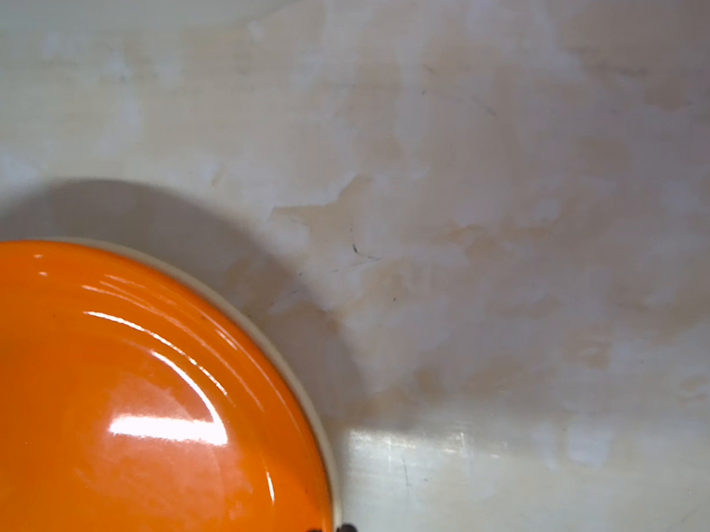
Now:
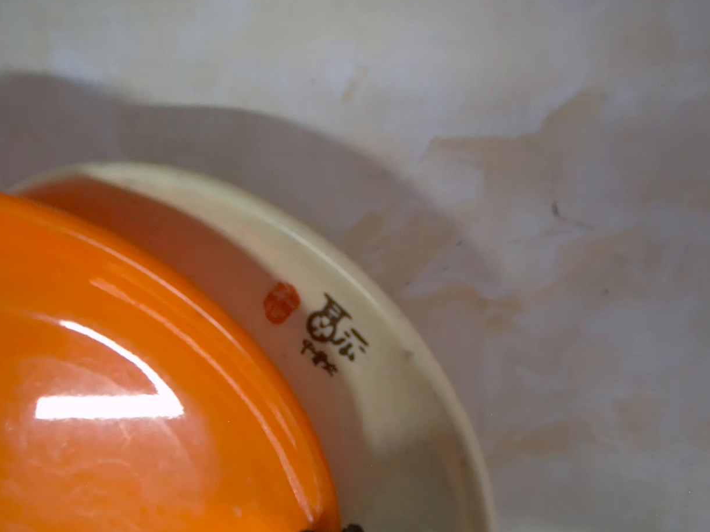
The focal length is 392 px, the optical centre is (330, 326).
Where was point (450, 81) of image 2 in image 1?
[279, 172]
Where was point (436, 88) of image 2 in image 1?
[271, 176]
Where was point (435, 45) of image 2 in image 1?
[266, 150]
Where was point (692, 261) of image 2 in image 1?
[439, 275]
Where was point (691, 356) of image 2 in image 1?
[451, 335]
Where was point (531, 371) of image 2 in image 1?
[360, 357]
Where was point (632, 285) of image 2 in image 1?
[409, 293]
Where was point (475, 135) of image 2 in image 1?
[299, 204]
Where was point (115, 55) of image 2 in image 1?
[46, 157]
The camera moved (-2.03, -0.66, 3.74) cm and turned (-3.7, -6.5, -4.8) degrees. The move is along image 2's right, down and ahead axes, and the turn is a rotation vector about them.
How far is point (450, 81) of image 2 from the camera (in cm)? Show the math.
In image 1: (279, 172)
Lens distortion: small, but non-square pixels can throw off triangulation
Depth ≈ 7.2 cm
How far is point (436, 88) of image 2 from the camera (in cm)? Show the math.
In image 1: (271, 176)
Lens distortion: small, but non-square pixels can throw off triangulation
Depth ≈ 7.2 cm
